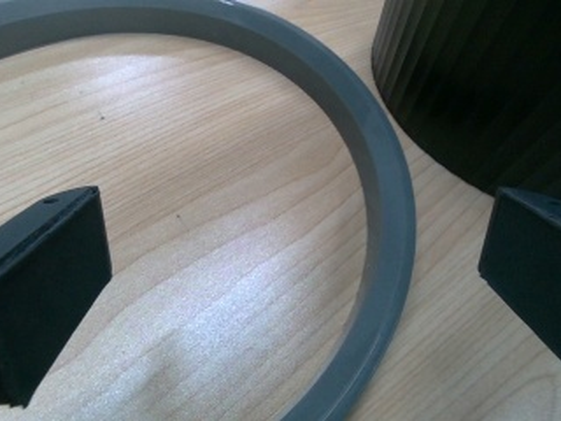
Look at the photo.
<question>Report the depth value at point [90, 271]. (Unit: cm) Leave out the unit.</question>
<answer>8.2</answer>
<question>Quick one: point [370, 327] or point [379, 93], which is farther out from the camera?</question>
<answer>point [379, 93]</answer>
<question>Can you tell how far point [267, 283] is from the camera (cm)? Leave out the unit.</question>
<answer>15.1</answer>
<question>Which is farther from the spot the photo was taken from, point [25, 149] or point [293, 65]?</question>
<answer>point [293, 65]</answer>
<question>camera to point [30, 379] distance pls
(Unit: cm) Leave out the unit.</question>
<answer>6.3</answer>
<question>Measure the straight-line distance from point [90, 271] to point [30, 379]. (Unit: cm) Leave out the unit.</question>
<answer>2.5</answer>
